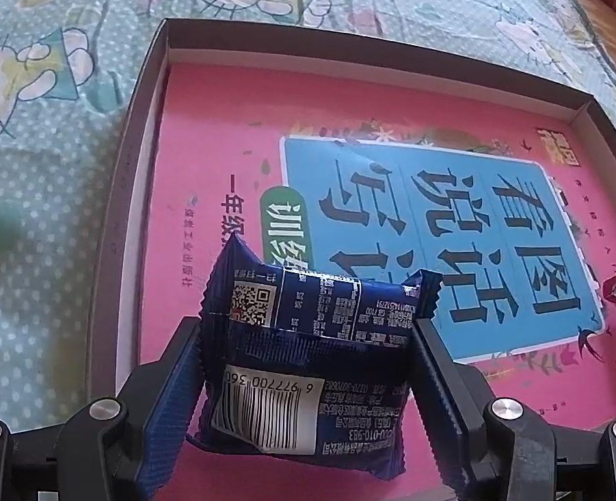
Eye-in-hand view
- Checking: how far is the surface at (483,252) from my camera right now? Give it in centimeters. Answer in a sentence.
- Measured from the camera, the surface at (483,252) is 19.0 cm away.
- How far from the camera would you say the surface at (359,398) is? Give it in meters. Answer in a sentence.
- Relative to the camera, the surface at (359,398) sits at a depth of 0.103 m.
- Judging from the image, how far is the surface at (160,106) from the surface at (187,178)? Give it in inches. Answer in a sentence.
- In the real scene, the surface at (160,106) and the surface at (187,178) are separated by 1.8 in, point to point.
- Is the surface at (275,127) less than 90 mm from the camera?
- no
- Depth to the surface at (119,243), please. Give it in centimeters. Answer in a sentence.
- The camera sees the surface at (119,243) at a depth of 13.4 cm.
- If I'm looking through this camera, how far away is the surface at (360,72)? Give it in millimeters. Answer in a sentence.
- The estimated depth of the surface at (360,72) from the camera is 223 mm.
